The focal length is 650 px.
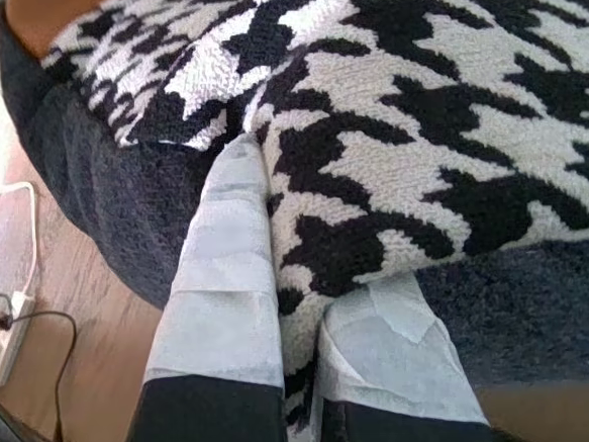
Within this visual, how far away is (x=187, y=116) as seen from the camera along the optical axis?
0.512 ft

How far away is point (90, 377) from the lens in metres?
1.304

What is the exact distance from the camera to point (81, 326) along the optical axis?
1383 millimetres

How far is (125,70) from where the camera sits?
0.192 metres

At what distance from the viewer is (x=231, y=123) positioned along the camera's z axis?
150 mm

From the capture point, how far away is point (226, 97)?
0.495ft

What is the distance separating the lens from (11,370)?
1.495m

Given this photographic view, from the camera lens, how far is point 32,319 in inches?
59.56
